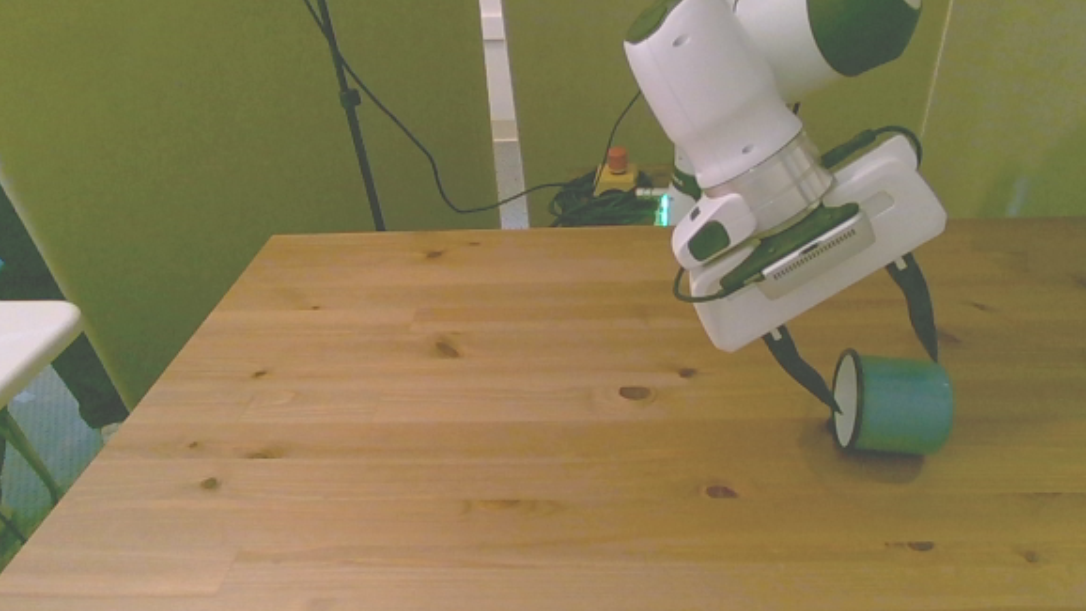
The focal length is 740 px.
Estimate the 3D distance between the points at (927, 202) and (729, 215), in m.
0.145
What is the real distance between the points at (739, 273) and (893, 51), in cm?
18.9
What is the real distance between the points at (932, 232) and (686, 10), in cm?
24.2
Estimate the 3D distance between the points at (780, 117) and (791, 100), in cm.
7.3
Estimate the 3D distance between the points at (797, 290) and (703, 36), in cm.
20.2
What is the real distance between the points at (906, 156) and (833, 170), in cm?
5.2
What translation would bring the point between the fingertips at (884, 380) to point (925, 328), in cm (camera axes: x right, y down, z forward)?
2.1, -4.5, -2.9
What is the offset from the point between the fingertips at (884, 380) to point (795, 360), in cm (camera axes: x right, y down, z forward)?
-7.6, -1.8, -1.3
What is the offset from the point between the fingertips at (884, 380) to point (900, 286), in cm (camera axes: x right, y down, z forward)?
-0.2, -7.7, -3.9
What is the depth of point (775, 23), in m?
0.527
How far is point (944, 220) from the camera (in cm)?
53.7
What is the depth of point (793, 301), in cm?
56.4
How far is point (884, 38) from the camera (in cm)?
50.1
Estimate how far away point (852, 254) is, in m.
0.549
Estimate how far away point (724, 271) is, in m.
0.556
